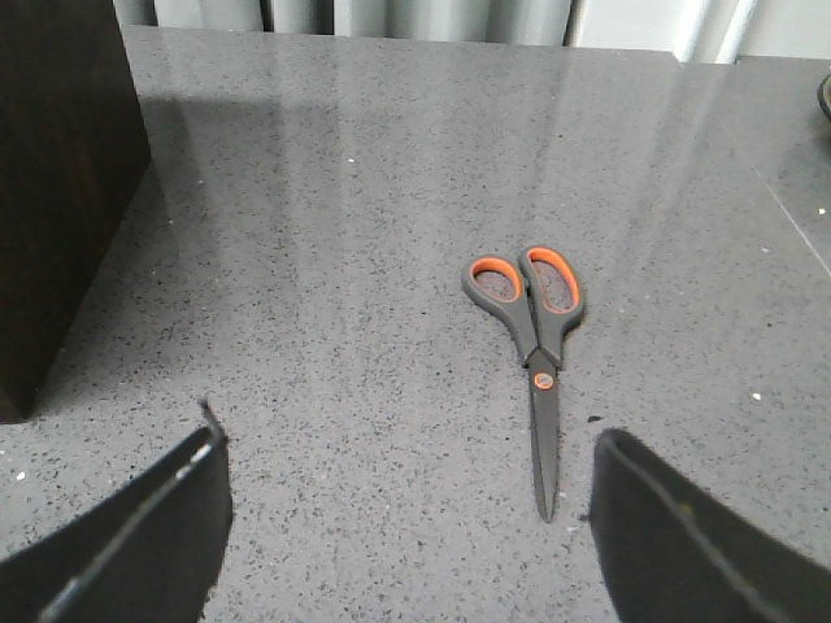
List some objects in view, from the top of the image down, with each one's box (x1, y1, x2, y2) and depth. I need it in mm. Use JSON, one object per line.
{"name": "dark brown wooden box", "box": [0, 0, 149, 422], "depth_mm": 367}
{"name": "gray and orange scissors", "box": [462, 247, 584, 522], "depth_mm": 397}

